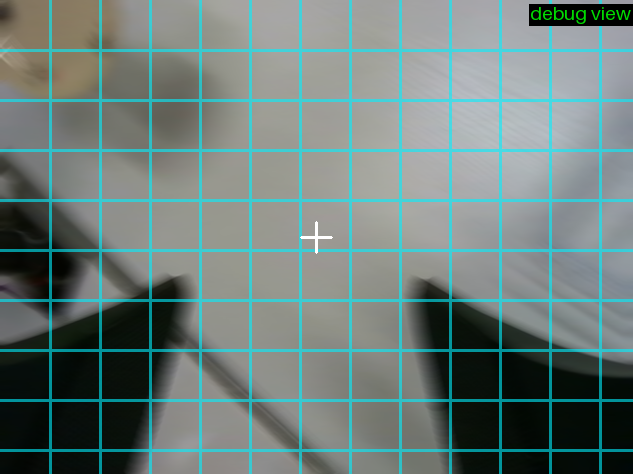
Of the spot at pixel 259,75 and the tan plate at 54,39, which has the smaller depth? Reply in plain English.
It looks like the tan plate at 54,39 is nearer.
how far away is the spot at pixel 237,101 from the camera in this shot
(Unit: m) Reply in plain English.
Depth: 0.434m.
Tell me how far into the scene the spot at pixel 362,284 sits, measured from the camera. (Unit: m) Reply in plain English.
The spot at pixel 362,284 sits about 0.384m away.
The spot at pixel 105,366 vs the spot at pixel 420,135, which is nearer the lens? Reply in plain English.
The nearer one is the spot at pixel 105,366.
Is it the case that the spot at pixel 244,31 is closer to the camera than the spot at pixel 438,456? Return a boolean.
False
